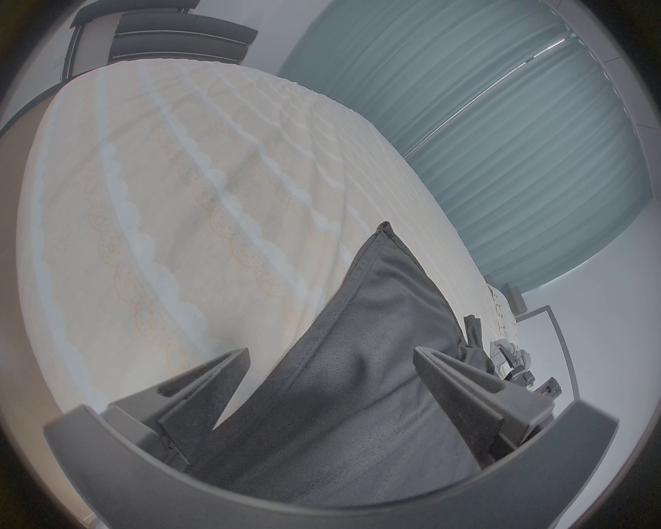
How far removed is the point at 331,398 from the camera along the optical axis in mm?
108

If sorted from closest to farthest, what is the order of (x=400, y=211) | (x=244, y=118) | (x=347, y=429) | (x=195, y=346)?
1. (x=195, y=346)
2. (x=347, y=429)
3. (x=244, y=118)
4. (x=400, y=211)

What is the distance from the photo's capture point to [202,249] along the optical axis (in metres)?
0.106

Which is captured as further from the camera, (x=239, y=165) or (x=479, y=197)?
(x=479, y=197)

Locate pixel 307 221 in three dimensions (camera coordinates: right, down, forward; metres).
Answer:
(-0.023, -0.045, 0.181)

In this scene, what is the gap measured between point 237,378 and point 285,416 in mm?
41

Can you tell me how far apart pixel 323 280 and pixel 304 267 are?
0.021 m

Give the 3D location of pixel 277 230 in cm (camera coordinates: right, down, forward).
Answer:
(-4.6, -3.0, 15.3)

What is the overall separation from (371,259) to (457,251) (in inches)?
28.01

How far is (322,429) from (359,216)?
24.7 cm

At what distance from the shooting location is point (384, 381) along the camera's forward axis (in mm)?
142

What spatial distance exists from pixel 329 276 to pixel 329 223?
68mm

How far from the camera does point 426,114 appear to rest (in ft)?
3.317

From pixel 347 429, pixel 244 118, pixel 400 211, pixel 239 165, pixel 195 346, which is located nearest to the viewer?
pixel 195 346

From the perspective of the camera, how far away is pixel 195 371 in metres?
0.057

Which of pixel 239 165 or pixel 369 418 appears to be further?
pixel 239 165

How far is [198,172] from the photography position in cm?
12.2

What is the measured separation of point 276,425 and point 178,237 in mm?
134

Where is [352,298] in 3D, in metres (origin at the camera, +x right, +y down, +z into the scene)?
(0.021, 0.031, 0.166)

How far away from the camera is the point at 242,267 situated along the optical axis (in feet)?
0.394

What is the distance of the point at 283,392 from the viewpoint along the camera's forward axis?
0.310ft

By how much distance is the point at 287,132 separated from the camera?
0.244 metres
